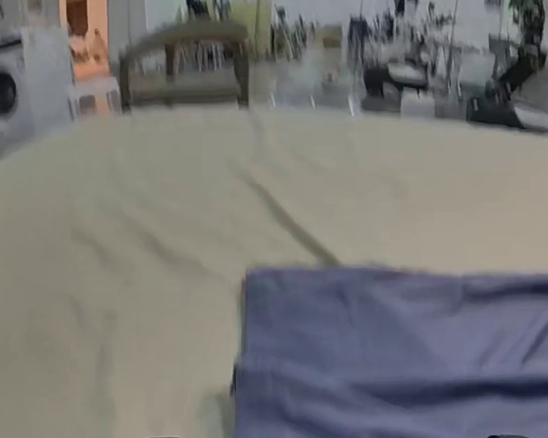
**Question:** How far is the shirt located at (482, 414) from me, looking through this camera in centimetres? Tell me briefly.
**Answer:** Depth: 22.8cm.

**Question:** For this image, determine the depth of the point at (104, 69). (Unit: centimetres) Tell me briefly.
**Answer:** It's roughly 695.2cm from the lens.

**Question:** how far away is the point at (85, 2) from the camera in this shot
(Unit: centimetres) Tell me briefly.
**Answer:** It's about 641.3cm away.

